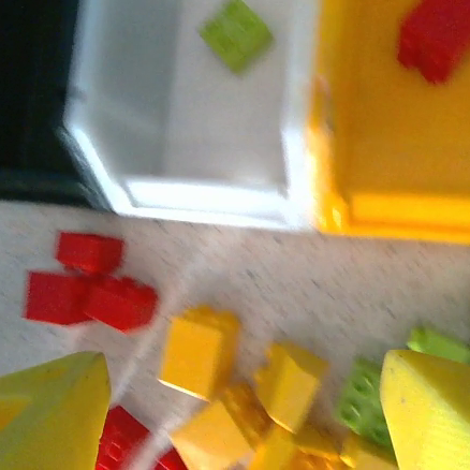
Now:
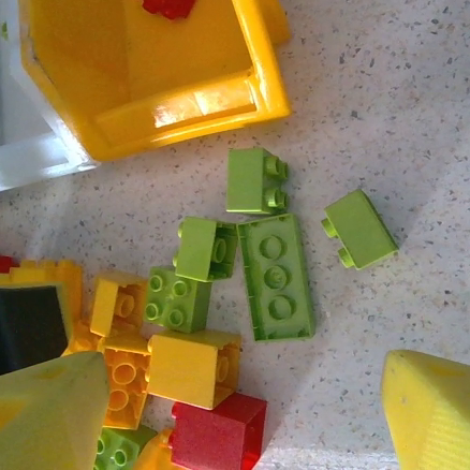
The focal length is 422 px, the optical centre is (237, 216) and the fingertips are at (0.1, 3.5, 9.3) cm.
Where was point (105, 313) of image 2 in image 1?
[293, 404]
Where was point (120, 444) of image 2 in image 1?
out of view
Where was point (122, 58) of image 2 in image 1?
[353, 106]
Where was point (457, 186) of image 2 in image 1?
out of view
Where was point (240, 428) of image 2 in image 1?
out of view
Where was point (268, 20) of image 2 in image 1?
out of view
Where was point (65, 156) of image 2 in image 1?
[281, 213]
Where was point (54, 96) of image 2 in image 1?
[325, 165]
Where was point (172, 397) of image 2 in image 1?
out of view
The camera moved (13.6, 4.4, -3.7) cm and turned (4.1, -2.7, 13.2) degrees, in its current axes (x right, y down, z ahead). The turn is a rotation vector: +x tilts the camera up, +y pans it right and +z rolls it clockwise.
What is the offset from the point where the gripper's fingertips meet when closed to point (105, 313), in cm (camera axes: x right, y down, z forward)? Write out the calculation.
Match in image 1: (293, 404)
Lens distortion: small
Corrected for the turn = (293, 404) rotated by (-4.1, 2.7, -13.2) degrees = (363, 422)
Parallax in x = 363 − 105 = 258 px
Pixels from centre = 363 − 237 = 126 px
Depth = (focal length × move right − pixels from centre × move ahead) ÷ parallax = (422 × 13.6 − 126 × (-3.7)) ÷ 258 = (5739.2 − (-466.2)) ÷ 258 = 6205.4 ÷ 258 = 24.1 cm
Right of the camera = (x − centre x) × depth ÷ focal length = (105 − 237) × 24.1 ÷ 422 = -7.5 cm
Down from the camera = (y − centre y) × depth ÷ focal length = (313 − 216) × 24.1 ÷ 422 = 5.5 cm
Offset = (right, down, depth) − fingertips = (-7.5, 5.5, 24.1) − (0.1, 3.5, 9.3) = (-7.6, 2.0, 14.8) cm
Is that point where the fingertips would close? no
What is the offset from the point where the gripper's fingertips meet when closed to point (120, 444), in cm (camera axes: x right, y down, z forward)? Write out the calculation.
Match in image 1: out of view, so can't triangulate
Depth by eye ≈ 23.8 cm
Right of the camera ≈ -6.7 cm
Down from the camera ≈ 13.0 cm
Offset = (right, down, depth) − fingertips = (-6.7, 13.0, 23.8) − (0.1, 3.5, 9.3) = (-6.8, 9.5, 14.5) cm
Is that point where the fingertips would close? no
